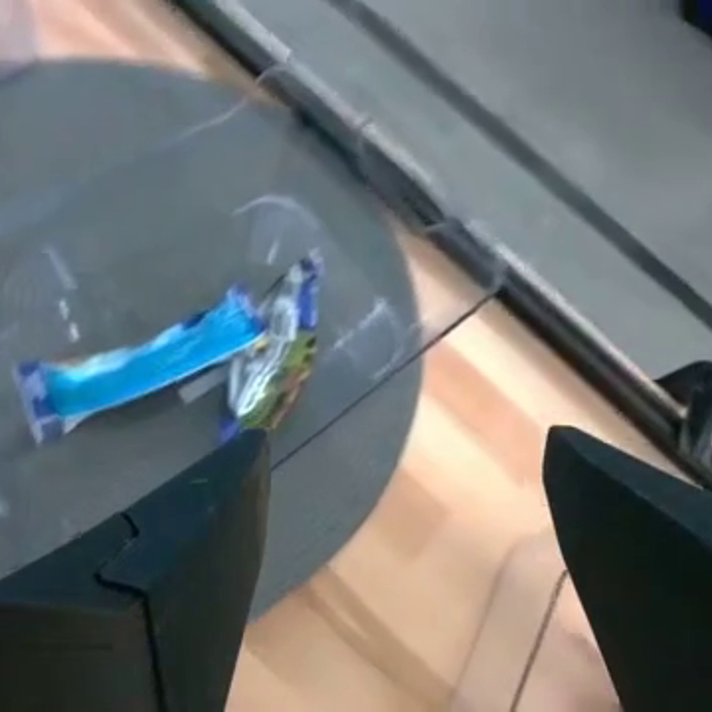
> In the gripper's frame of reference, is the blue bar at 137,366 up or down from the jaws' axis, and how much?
Down by 0.069 metres
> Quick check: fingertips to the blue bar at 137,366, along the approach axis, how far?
0.214 metres
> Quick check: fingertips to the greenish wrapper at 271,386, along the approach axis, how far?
0.230 metres
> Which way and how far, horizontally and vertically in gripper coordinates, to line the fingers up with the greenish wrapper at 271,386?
Left by 0.061 metres; down by 0.087 metres
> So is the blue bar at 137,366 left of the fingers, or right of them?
Left
